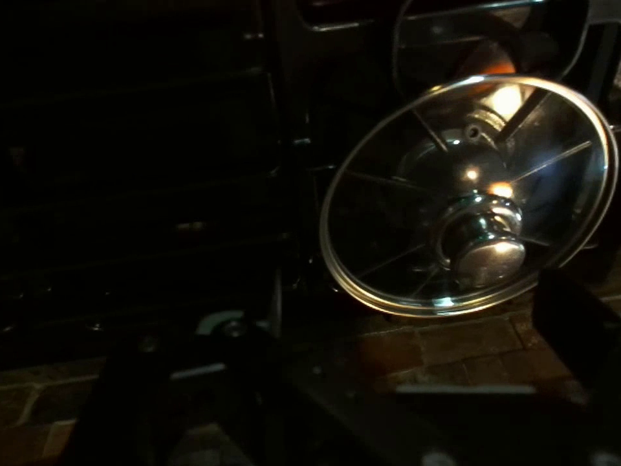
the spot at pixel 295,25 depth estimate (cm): 26.3
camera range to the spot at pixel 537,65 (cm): 28.9
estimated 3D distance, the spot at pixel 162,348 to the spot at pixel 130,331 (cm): 31.9
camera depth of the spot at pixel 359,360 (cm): 46.5
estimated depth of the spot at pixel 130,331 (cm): 39.8
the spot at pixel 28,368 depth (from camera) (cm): 48.7
